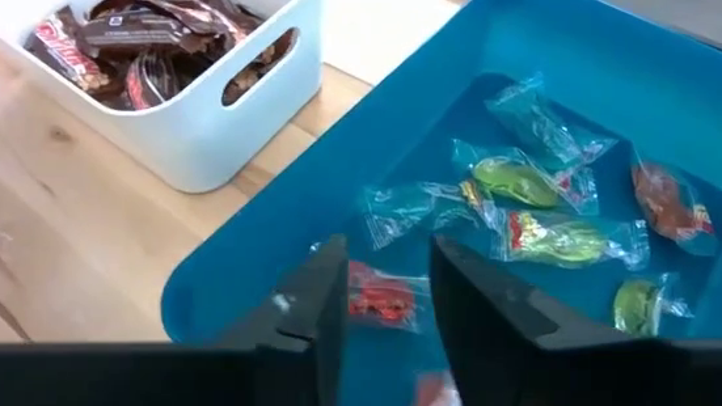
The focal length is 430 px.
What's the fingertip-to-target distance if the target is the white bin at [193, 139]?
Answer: I estimate 13.1 cm.
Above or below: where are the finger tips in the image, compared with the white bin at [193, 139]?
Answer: The finger tips appear below the white bin at [193, 139] in the image.
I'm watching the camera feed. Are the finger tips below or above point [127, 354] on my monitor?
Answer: In the photo, the finger tips are above point [127, 354].
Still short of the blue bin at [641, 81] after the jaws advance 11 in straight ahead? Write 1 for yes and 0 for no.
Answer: 0
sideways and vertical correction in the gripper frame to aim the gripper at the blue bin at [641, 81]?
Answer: You'd move 14.6 cm to the right and 2.6 cm up.
